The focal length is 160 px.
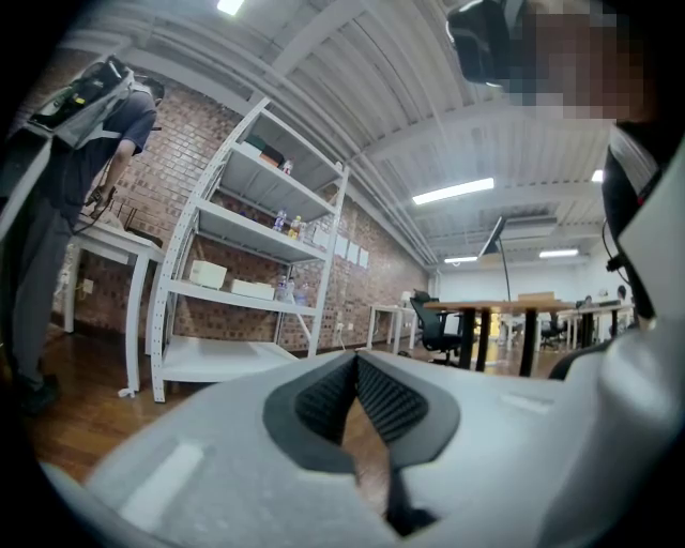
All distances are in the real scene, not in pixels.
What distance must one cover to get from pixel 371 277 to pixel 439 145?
2.290 meters

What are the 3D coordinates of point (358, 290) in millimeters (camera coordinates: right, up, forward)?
(203, -277, 2431)

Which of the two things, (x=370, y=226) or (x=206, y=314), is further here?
(x=370, y=226)

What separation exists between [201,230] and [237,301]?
2.574 feet

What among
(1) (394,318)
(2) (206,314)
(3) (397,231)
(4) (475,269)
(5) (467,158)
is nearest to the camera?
(2) (206,314)

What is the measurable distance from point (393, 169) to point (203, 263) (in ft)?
9.138

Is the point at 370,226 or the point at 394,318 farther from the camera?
the point at 394,318

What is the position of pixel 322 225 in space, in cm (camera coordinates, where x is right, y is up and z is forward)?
(-27.9, 59.9, 199.3)

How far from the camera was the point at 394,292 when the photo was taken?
331.6cm

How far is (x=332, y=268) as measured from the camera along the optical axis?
206.2 centimetres

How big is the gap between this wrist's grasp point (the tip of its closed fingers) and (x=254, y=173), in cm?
130.4

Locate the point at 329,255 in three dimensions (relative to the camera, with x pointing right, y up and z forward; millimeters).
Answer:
(-121, 134, 1244)

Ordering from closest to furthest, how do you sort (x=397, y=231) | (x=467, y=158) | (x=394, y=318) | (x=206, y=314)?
1. (x=206, y=314)
2. (x=467, y=158)
3. (x=394, y=318)
4. (x=397, y=231)

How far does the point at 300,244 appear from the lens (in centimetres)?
103.9

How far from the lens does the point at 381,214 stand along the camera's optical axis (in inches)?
120.03

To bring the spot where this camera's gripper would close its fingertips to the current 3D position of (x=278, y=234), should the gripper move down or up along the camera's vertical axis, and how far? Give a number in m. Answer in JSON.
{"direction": "up", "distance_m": 0.281}

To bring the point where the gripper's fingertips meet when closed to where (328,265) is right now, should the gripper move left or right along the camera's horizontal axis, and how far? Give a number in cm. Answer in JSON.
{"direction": "left", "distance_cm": 13.6}

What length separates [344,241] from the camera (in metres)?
2.239

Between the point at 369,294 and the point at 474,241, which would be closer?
the point at 369,294

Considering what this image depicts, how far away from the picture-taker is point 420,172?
2285 millimetres

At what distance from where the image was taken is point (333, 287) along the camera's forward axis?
2.069 m

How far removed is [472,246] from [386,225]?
2.811m

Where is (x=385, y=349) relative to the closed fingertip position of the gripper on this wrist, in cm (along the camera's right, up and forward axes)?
(68.2, -124.2, 240.6)

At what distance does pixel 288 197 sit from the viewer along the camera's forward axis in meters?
1.214

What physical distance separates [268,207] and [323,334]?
61.20 inches

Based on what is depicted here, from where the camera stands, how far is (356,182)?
240.8cm

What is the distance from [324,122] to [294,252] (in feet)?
6.028
